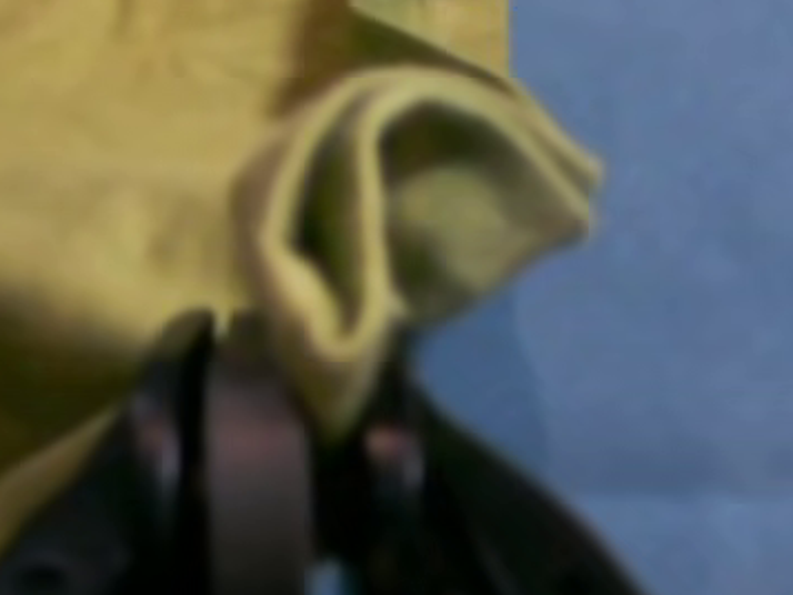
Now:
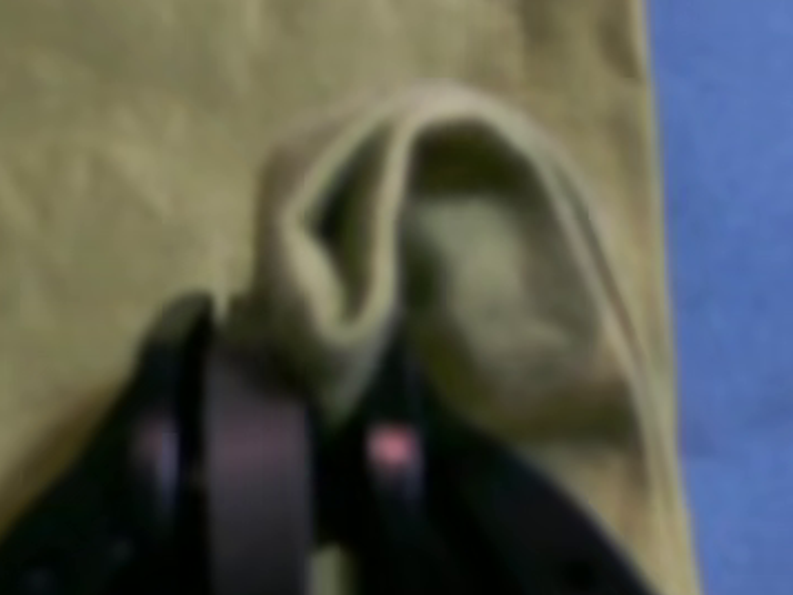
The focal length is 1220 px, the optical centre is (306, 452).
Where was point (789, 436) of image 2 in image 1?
[790, 478]
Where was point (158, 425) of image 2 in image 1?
on the gripper
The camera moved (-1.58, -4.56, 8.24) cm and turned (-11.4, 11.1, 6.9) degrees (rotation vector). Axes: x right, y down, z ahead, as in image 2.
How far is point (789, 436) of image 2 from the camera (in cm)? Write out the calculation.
Match in image 1: (790, 478)
Lens distortion: small
Corrected for the turn = (790, 478) rotated by (11.4, -11.1, -6.9) degrees = (525, 195)
Shift in x = 525 - 789 = -264 px
Pixels from centre = 525 - 306 = 219 px
Depth = (focal length · move right - pixels from centre · move ahead) / shift = (1220 · (-1.58) - 219 · 8.24) / (-264) = (-1927.6 - 1804.56) / (-264) = -3732.16 / (-264) = 14.1 cm
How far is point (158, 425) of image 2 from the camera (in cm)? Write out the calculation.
Match in image 1: it moves with the camera, so can't triangulate
Estimated depth ≈ 9.4 cm
